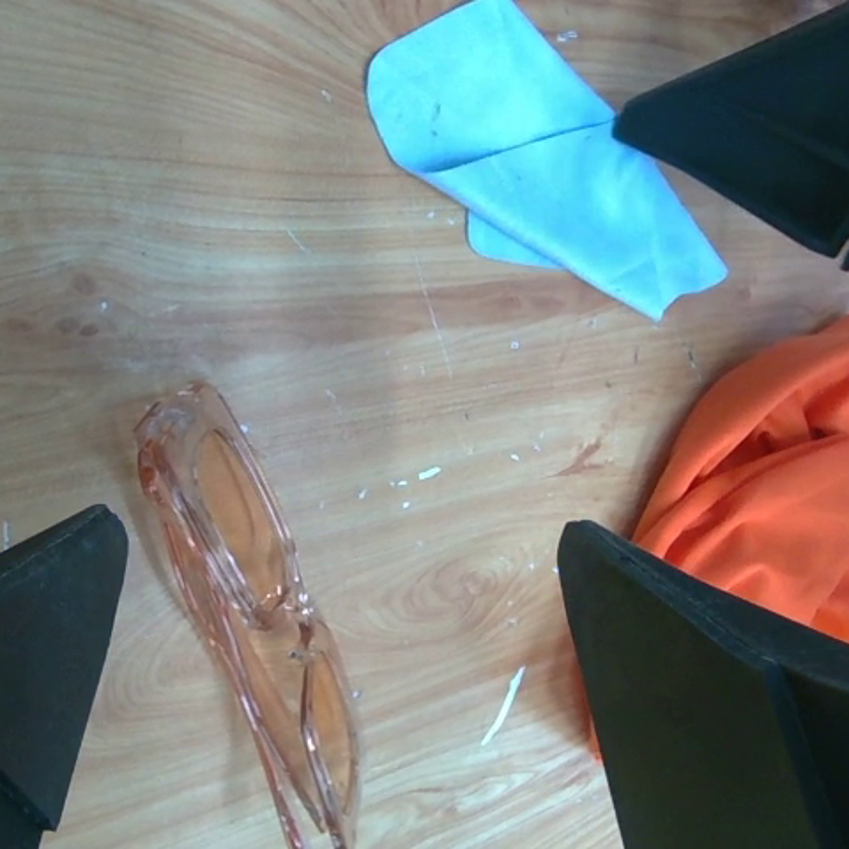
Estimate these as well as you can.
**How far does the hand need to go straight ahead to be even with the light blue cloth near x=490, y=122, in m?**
0.148m.

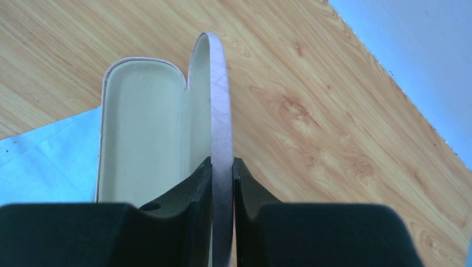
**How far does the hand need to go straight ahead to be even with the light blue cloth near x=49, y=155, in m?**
0.014m.

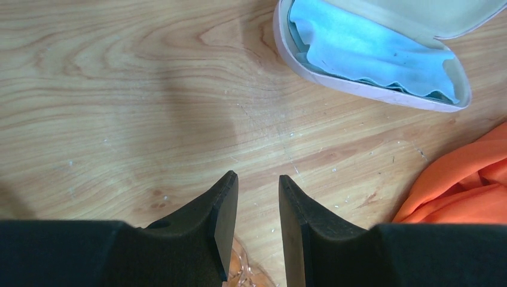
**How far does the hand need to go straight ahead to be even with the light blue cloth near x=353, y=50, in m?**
0.083m.

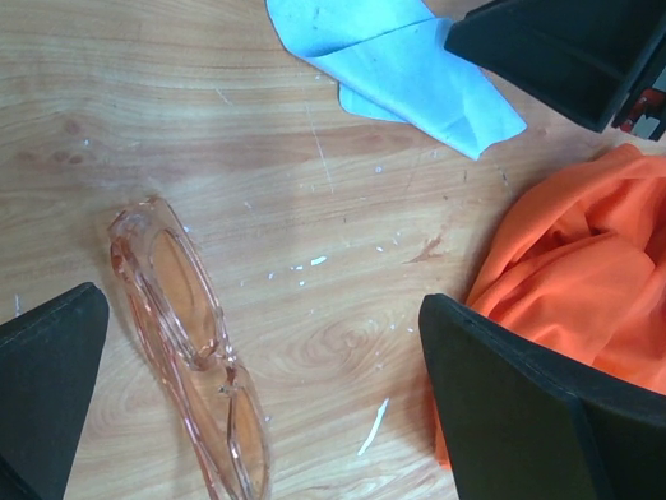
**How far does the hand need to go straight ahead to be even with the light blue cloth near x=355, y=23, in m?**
0.148m.

